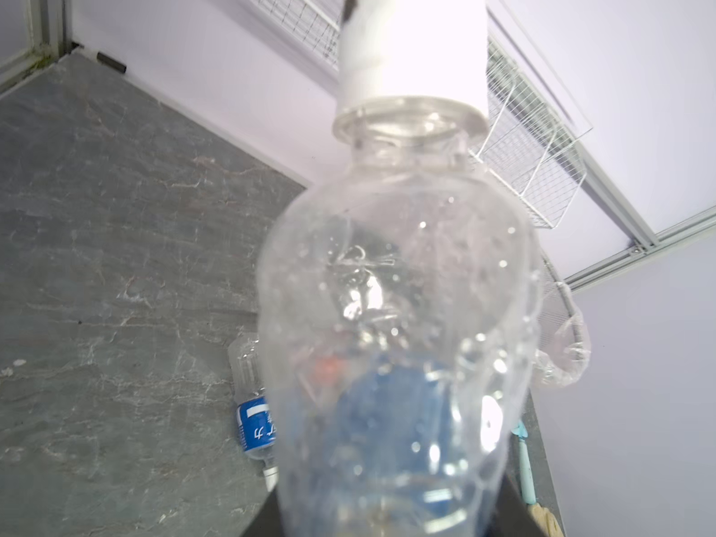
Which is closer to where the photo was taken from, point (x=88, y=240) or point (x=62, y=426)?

Should be point (x=62, y=426).

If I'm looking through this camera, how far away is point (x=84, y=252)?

Roughly 38.7 cm from the viewpoint.

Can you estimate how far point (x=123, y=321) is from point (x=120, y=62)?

It comes to 42.4 cm.

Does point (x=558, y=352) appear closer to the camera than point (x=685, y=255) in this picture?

Yes.

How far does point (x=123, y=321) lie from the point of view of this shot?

37.6 cm or so.

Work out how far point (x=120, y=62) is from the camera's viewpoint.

Depth: 53.7 cm.

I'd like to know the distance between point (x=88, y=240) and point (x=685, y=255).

roughly 115.2 cm

